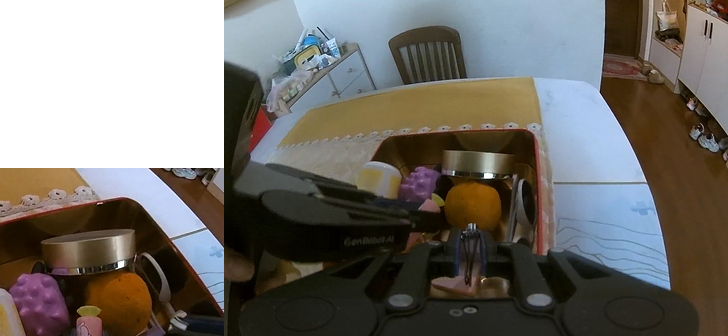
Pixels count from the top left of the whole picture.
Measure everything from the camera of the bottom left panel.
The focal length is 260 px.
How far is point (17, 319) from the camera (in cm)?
13.8
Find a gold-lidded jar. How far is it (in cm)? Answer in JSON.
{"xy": [89, 251], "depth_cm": 17.9}
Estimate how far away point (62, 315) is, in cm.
16.9
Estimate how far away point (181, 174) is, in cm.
184.4
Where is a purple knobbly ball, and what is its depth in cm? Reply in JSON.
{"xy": [39, 305], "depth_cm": 16.4}
